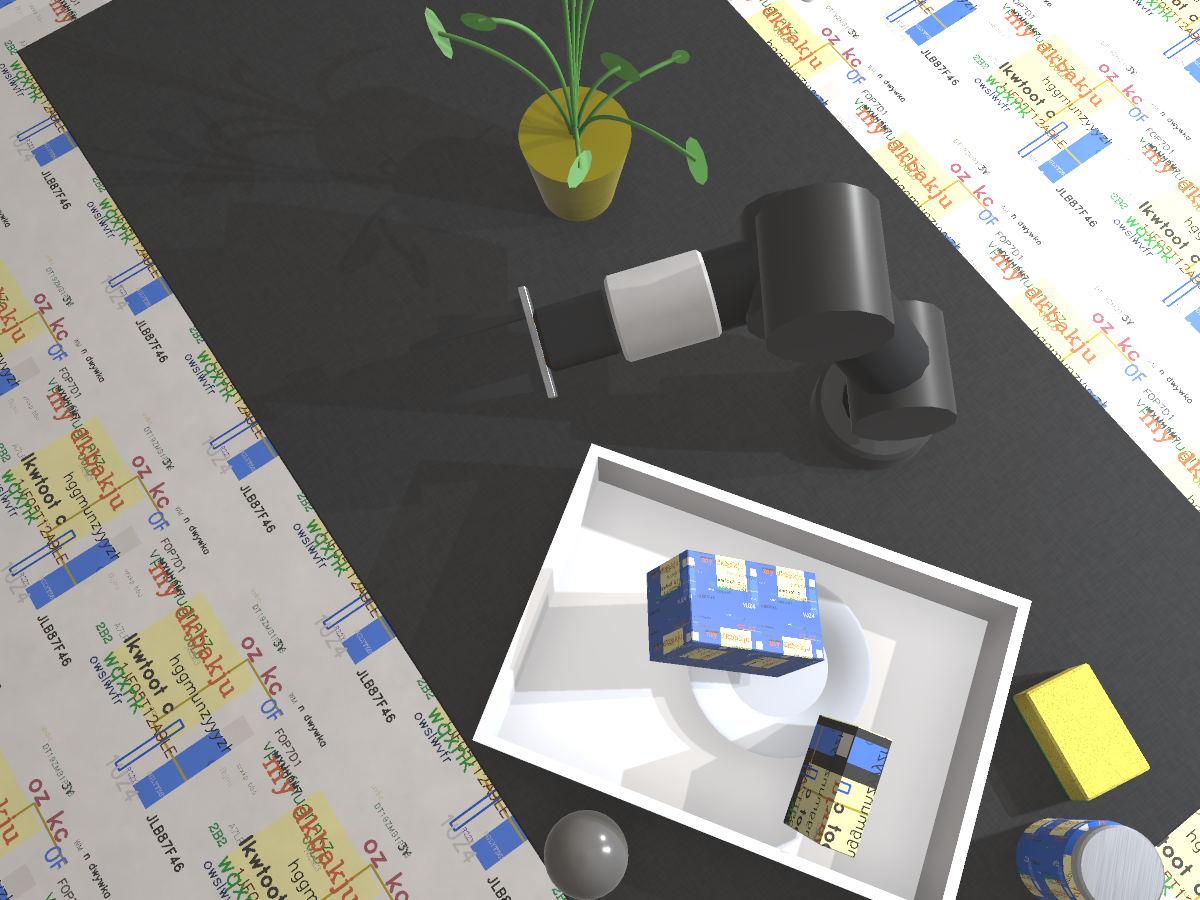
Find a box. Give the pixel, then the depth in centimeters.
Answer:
(837,784), 79.8 centimeters

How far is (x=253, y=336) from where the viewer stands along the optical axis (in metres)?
1.017

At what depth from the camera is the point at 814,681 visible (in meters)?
0.905

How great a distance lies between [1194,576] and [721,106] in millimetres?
633

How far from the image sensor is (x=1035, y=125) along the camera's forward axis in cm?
184.2

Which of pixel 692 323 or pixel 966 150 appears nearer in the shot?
pixel 692 323

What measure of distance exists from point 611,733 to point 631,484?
21.4cm

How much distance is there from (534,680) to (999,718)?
1.237ft

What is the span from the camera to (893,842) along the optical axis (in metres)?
0.868

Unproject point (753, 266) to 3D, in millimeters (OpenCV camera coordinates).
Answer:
(118, -141, 817)

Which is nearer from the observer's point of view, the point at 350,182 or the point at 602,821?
the point at 602,821

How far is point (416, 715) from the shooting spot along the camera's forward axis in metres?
1.540

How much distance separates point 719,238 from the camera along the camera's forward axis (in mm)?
1046

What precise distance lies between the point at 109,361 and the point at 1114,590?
4.907 ft

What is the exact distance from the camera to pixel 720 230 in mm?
1049

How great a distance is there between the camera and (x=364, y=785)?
4.955 feet

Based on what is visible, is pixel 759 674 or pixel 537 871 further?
pixel 537 871

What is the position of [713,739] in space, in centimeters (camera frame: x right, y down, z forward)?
(9.6, 24.4, 89.5)
